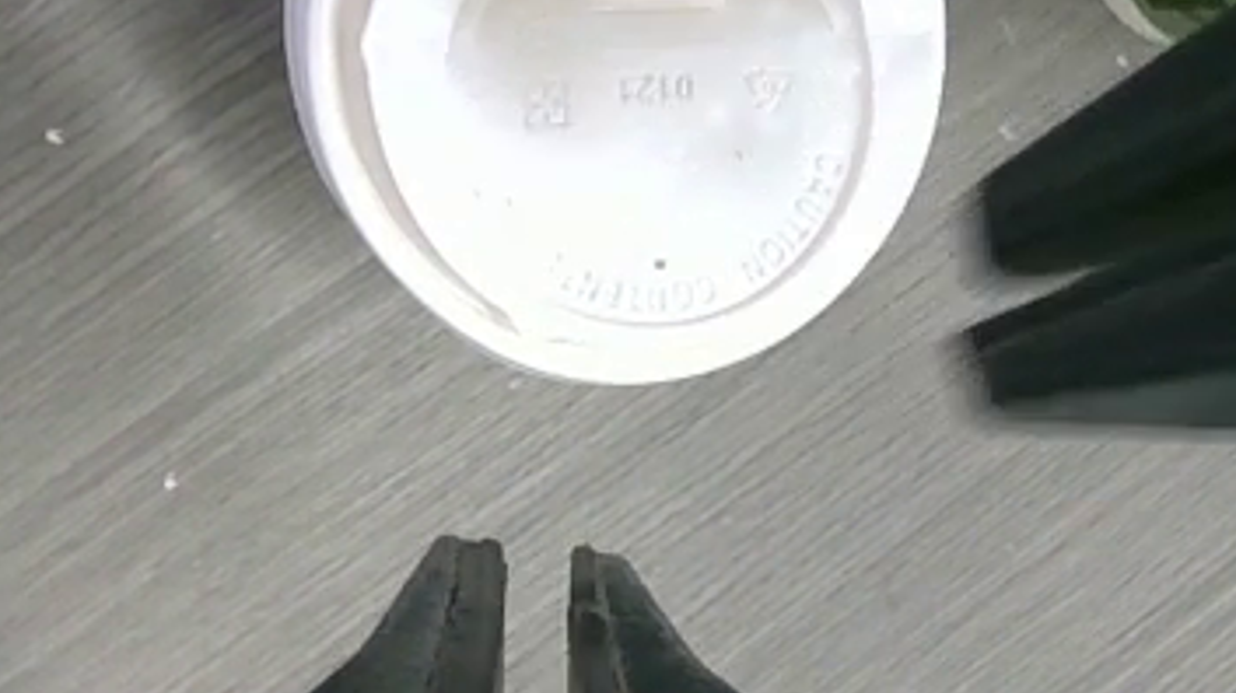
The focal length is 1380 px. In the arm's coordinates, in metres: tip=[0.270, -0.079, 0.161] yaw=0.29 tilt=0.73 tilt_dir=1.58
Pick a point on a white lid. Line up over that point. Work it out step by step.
White lid: pixel (614, 40)
Spot straight below the gripper: (364, 359)
Offset right in the picture ≈ 0.019 m
Offset up in the picture ≈ 0.058 m
Picture right, in the arm's axes = (cos(yaw), sin(yaw)) = (cos(0.29), sin(0.29)) = (0.958, 0.286)
Picture up, in the arm's axes = (-sin(yaw), cos(yaw)) = (-0.286, 0.958)
Move = offset right × picture right + offset up × picture up = 0.019 × (0.958, 0.286) + 0.058 × (-0.286, 0.958) = (0.002, 0.061) m
New position = tip + move = (0.270, -0.079) + (0.002, 0.061) = (0.272, -0.018) m
Length of the move = √(0.002² + 0.061²) = 0.061 m
Already lined up (within 0.02 m)? 0.061 ≥ 0.02, so no
